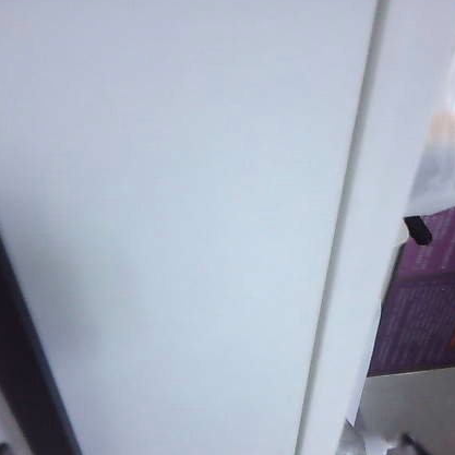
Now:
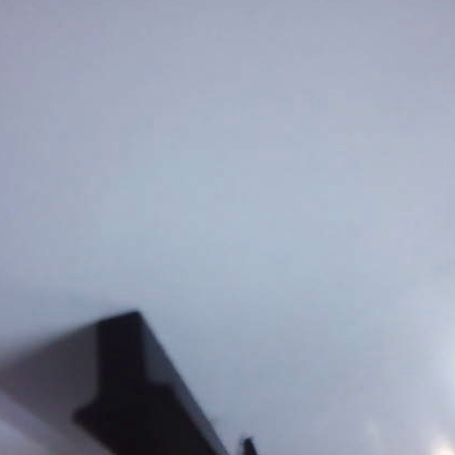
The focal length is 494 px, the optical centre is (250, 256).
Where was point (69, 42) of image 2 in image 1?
out of view
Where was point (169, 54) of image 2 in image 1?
out of view
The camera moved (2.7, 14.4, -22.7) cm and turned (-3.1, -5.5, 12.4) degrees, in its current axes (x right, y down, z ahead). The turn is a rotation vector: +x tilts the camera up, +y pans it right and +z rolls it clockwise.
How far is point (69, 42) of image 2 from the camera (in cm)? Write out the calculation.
Match in image 1: out of view, so can't triangulate
Depth ~ 4.9 cm
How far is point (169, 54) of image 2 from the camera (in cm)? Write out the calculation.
Match in image 1: out of view, so can't triangulate
Depth ~ 5.1 cm
